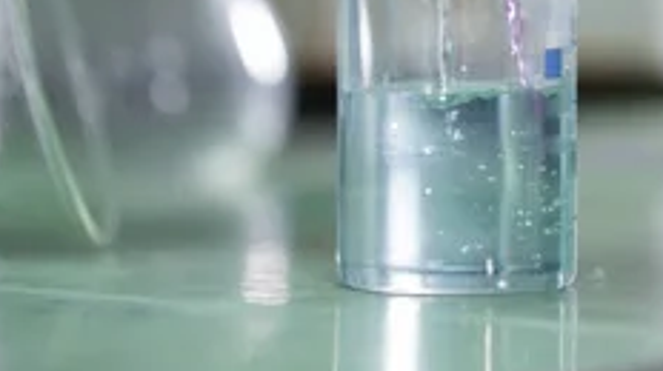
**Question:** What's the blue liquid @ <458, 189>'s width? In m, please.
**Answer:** About 0.058 metres across.

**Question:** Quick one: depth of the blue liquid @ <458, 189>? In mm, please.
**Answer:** 951 millimetres from the camera.

